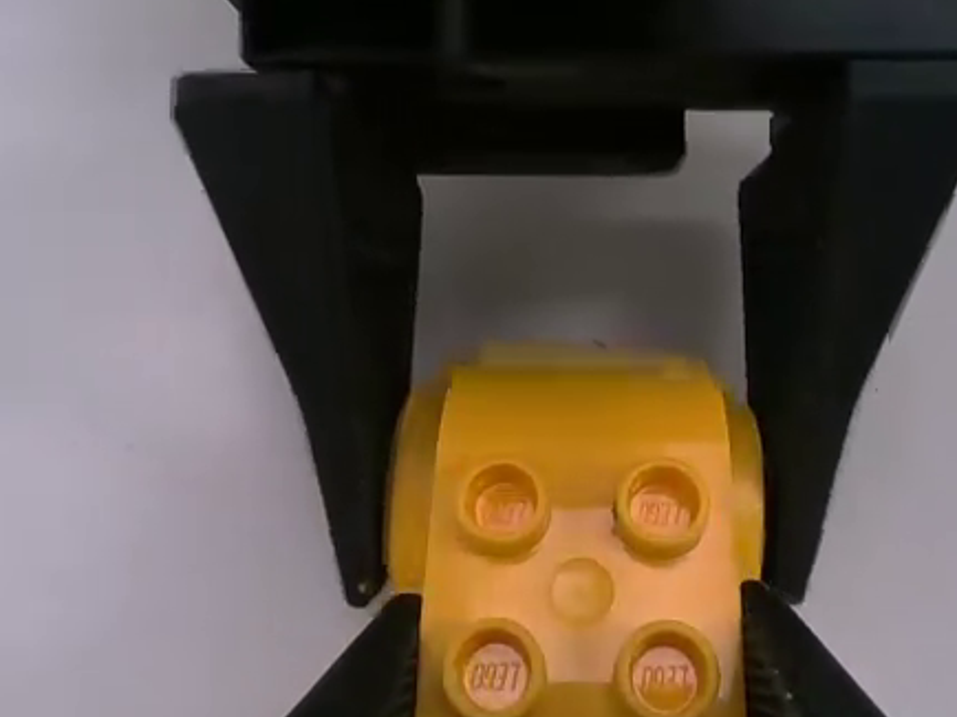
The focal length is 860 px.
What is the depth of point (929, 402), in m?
0.170
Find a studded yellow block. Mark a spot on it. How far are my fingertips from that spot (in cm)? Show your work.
Where the fingertips would meet: pixel (581, 638), depth ≈ 9.5 cm
Studded yellow block: pixel (574, 528), depth ≈ 8.9 cm
Ahead = object depth - fingertip depth = 8.9 - 9.5 = -0.6 cm
Right of the fingertips ≈ -0.1 cm
Down from the fingertips ≈ -1.4 cm
Distance = √(ahead² + right² + down²) = √((-0.6)² + (-0.1)² + (-1.4)²) = 1.5 cm
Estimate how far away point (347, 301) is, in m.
0.112
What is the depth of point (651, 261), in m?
0.185
